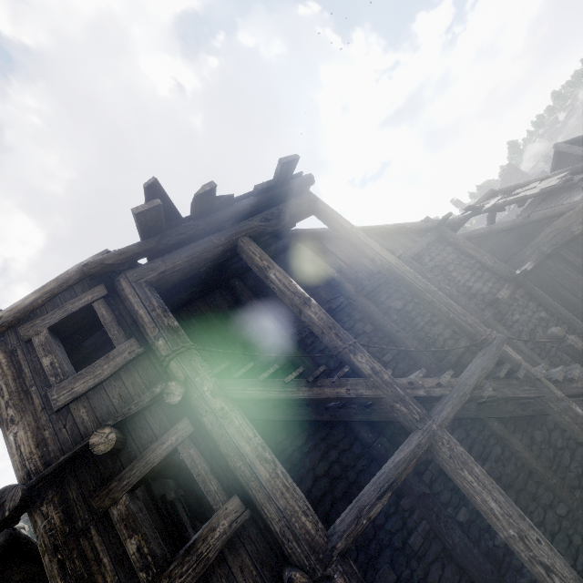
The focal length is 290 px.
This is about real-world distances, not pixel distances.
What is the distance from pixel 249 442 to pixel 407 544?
13.4ft

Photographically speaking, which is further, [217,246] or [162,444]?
[217,246]

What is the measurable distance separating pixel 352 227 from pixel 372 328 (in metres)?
2.81

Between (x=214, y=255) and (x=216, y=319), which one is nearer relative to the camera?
(x=214, y=255)

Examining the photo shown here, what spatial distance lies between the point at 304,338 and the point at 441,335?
387 centimetres

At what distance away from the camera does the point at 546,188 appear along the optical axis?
11.0 m

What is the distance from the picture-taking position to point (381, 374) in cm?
480

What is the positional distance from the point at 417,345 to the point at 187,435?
6.05 meters

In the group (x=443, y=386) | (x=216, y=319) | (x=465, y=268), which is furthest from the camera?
(x=465, y=268)

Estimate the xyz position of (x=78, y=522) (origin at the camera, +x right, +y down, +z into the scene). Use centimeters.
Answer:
(-256, 278, 351)

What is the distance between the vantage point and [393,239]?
32.8 ft

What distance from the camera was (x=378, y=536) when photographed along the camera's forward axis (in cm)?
546

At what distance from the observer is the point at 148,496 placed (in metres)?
7.07

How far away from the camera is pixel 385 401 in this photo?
15.5ft

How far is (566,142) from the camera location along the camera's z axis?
19.3m

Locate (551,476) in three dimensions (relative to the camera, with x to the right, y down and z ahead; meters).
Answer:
(5.69, 4.06, 6.38)

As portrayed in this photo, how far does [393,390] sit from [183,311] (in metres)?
5.23

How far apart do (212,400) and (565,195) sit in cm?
1428

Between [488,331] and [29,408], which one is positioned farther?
[488,331]

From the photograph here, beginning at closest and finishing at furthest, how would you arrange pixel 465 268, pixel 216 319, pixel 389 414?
pixel 389 414, pixel 216 319, pixel 465 268

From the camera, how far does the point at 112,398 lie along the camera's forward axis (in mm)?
4324

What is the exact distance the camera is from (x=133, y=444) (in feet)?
13.2

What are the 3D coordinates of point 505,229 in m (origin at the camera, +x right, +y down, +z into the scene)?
(8.70, -2.54, 11.88)
